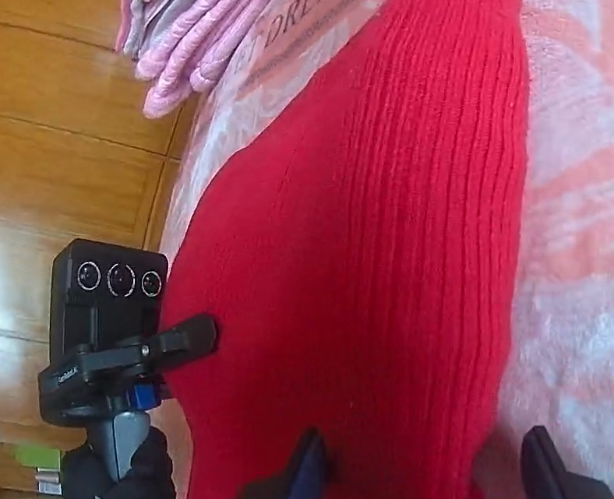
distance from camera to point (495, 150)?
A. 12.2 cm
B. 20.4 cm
A
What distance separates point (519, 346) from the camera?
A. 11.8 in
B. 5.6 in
B
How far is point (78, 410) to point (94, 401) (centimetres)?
1.5 cm
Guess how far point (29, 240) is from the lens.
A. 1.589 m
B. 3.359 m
A
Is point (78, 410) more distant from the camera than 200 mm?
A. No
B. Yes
B
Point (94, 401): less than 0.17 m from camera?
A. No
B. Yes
A
